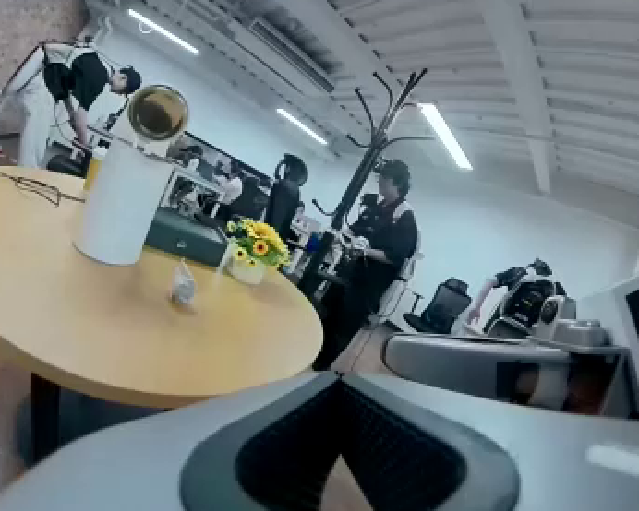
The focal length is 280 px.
At what distance from the camera does pixel (x=458, y=30) appear, in centimeters? Reply in plain English.
The camera is 176 centimeters from pixel (x=458, y=30).

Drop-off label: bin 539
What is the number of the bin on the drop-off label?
539

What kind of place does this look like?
An office or workshop

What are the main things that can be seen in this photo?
Round table, white cylinder, potted flowers, glasses, coat rack, chairs, people

Guess how far the point @ (x=119, y=207) is from the lens. Answer in centimeters. Reply in plain English.
I'd say 45 centimeters.

Is it more than 150 centimeters from the camera to pixel (x=349, y=87)? Reply YES or NO.
YES

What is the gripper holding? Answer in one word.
Nothing

